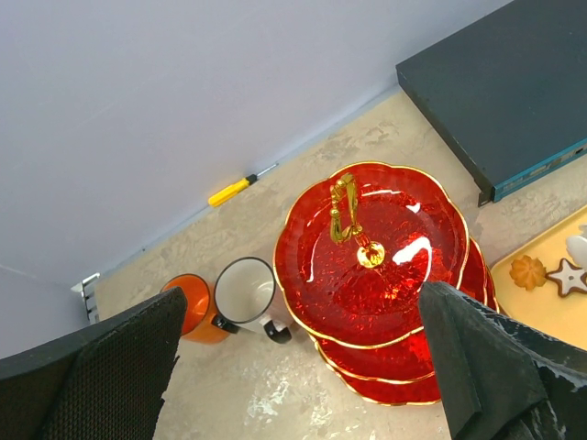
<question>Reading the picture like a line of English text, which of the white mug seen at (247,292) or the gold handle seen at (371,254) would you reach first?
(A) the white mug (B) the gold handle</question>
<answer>(A)</answer>
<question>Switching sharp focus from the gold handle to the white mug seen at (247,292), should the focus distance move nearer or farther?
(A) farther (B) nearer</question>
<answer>(A)</answer>
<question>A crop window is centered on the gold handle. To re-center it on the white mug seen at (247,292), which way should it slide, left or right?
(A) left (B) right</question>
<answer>(A)</answer>
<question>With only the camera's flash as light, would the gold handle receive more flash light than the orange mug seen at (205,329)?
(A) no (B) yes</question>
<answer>(B)</answer>
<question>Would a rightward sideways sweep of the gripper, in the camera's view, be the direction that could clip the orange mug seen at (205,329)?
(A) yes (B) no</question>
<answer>(B)</answer>
